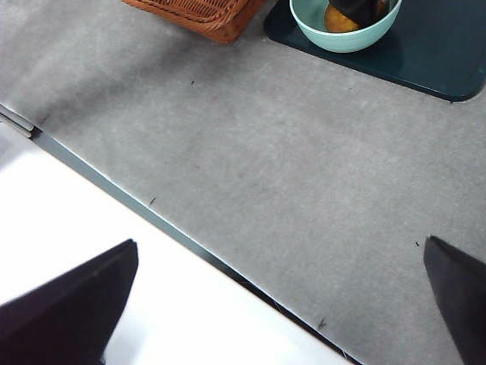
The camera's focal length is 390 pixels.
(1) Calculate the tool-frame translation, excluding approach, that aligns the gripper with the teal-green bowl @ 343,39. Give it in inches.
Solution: Right by 2.5 in and up by 1.5 in.
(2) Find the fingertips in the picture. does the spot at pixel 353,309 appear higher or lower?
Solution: Lower.
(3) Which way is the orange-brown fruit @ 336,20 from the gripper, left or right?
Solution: Right.
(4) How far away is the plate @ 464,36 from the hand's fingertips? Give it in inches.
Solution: 15.2 in.
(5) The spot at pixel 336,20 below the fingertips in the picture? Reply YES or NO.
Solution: NO.
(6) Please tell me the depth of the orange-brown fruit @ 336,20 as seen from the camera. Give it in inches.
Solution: 16.5 in.
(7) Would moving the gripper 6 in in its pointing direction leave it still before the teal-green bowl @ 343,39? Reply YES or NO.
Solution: YES.
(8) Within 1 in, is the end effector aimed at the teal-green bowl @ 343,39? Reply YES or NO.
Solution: NO.
